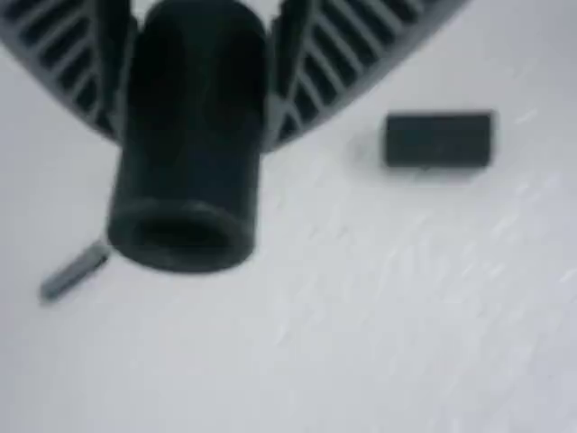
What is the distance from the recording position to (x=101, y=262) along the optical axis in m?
0.257

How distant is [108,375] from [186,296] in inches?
2.77

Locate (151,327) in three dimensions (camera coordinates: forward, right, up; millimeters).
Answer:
(268, -86, -76)

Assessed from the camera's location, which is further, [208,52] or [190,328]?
[190,328]

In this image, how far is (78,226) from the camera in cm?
25.3

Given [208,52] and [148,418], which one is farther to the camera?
[148,418]

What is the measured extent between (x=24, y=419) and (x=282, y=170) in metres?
0.231

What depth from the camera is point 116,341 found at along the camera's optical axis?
0.870ft

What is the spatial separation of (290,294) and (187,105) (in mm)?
221

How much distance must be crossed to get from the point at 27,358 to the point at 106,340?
0.159ft

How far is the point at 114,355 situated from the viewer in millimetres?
266

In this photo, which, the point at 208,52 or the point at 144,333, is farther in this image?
the point at 144,333

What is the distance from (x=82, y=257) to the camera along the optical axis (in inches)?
10.02

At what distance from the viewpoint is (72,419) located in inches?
10.46

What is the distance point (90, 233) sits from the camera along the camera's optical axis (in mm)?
255

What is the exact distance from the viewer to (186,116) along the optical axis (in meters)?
0.076

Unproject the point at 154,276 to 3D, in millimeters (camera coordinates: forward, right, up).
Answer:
(265, -83, -43)

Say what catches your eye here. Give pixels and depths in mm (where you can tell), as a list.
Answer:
- small grey rod (73, 272): 254 mm
- black sleeve (185, 188)
